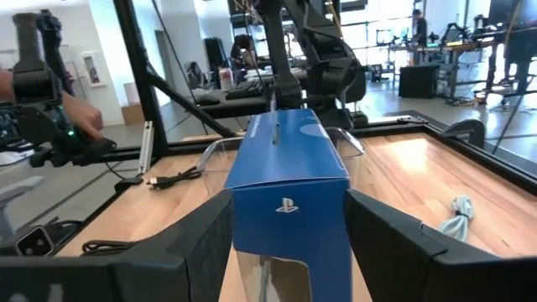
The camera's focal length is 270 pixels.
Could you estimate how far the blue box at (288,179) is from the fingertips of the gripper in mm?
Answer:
~26 mm
